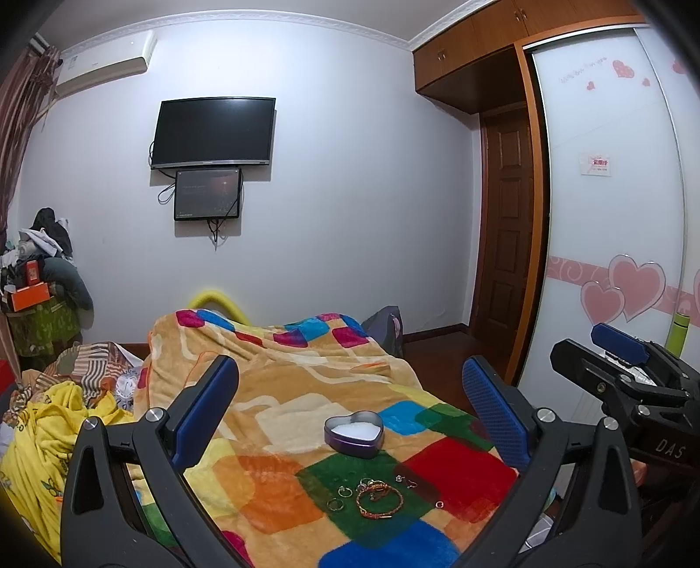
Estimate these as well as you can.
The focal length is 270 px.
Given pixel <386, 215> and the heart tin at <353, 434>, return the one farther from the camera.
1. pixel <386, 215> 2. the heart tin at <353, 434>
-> 1
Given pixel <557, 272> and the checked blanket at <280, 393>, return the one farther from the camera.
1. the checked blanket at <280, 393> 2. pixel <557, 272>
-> 2
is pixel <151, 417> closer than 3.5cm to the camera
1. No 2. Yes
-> 1
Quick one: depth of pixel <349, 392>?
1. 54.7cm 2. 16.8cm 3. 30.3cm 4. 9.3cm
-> 1
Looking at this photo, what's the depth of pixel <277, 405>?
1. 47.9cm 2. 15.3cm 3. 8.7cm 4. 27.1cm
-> 1
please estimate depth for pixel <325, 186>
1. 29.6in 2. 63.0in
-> 2
